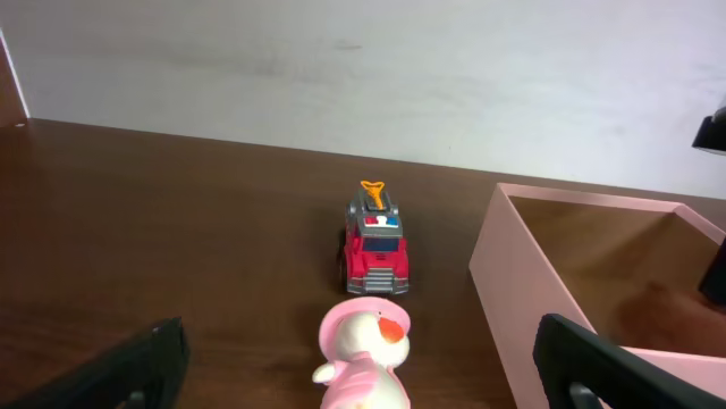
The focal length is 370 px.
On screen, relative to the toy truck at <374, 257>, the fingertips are lower.
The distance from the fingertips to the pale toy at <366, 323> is 16.3 cm.
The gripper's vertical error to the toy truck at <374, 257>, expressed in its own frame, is 10.8 cm down.
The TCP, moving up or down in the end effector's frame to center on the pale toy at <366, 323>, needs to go 11.1 cm down.
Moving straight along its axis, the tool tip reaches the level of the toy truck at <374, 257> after 19.6 cm.
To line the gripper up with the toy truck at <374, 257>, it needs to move 1.0 cm right.
